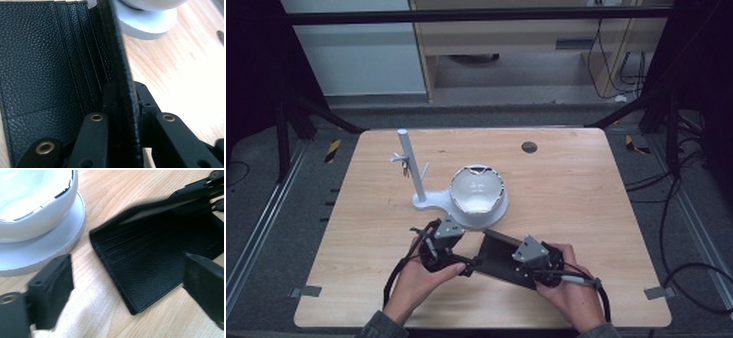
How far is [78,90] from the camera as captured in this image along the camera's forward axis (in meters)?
0.121

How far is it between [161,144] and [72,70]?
0.089 m

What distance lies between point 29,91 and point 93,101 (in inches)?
1.88

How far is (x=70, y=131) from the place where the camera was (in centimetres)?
10.0

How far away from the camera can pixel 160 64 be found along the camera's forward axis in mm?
208

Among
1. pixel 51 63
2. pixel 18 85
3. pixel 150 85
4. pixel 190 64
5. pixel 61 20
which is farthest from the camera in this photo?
pixel 190 64

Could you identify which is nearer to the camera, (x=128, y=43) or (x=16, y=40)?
(x=16, y=40)

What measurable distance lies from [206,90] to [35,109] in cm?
24.3

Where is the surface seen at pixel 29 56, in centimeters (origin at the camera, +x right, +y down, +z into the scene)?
(-5.8, -1.9, 10.6)

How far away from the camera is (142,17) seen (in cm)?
20.5

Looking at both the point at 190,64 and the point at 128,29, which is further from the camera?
the point at 190,64

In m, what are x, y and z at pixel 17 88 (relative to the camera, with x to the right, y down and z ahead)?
(-0.059, 0.002, 0.093)

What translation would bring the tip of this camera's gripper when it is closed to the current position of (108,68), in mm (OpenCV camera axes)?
(-12, -21, 32)

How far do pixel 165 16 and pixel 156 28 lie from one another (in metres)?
0.039

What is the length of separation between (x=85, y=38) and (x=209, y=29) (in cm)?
29.9

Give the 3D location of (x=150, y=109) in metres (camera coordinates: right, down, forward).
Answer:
(0.019, 0.013, 0.076)

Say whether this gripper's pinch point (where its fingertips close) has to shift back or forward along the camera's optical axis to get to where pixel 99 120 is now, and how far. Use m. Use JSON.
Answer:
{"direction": "back", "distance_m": 0.042}

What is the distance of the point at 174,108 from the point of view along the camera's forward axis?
192mm

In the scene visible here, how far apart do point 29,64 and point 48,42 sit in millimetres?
29

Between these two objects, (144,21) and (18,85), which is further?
(144,21)

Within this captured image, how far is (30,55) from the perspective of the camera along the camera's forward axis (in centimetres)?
10.7

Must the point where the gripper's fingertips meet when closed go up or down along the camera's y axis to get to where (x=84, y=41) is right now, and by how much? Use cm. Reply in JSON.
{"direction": "up", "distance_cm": 4.8}

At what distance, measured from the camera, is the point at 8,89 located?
9.2cm

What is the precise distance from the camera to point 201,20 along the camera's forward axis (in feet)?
1.057

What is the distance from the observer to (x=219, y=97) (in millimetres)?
249

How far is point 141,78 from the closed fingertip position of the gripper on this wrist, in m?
0.076

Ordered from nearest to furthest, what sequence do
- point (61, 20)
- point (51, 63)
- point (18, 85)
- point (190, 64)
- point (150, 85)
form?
point (18, 85)
point (51, 63)
point (61, 20)
point (150, 85)
point (190, 64)
